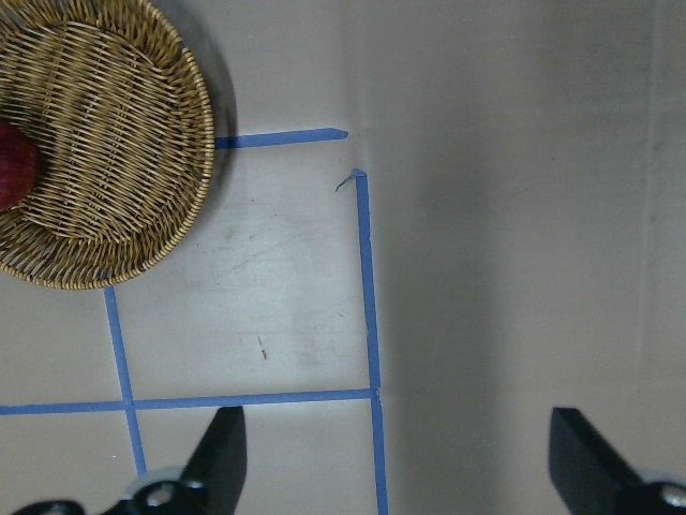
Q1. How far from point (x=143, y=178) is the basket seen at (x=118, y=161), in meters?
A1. Around 0.025m.

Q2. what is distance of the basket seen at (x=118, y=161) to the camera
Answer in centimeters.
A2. Around 41.5cm.

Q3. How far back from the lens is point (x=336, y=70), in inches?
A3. Around 15.8in.

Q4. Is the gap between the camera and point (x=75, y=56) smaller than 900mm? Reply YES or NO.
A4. YES.

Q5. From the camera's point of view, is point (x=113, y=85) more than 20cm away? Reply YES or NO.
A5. YES.

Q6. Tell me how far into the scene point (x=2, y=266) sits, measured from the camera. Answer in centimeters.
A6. Around 40.8cm.

